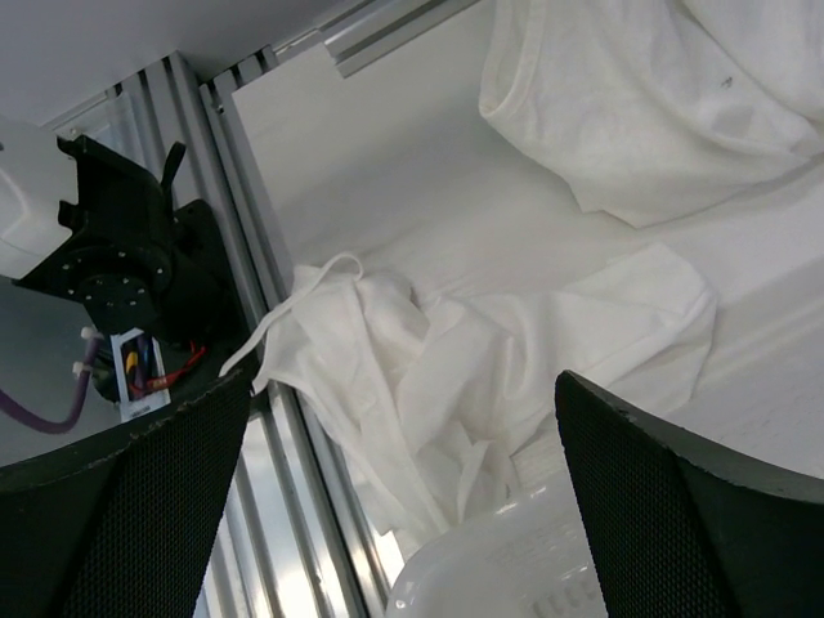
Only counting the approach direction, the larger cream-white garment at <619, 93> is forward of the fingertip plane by 19.9 cm.
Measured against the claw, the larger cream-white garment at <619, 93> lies right.
